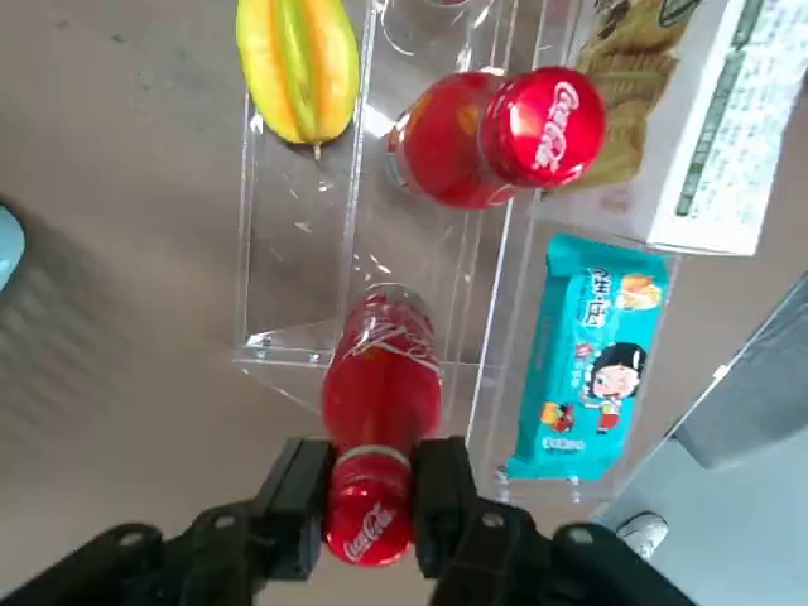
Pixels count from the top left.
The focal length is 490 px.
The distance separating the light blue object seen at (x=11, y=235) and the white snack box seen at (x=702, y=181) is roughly 39.9 cm.
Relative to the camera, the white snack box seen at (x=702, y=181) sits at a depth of 13.5 cm.
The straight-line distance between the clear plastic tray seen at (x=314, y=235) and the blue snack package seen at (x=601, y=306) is 22.8 cm.
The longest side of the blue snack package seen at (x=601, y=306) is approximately 11.3 cm.
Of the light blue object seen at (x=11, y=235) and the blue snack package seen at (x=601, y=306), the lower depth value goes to the blue snack package.
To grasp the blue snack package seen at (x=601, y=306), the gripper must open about 4.9 cm.
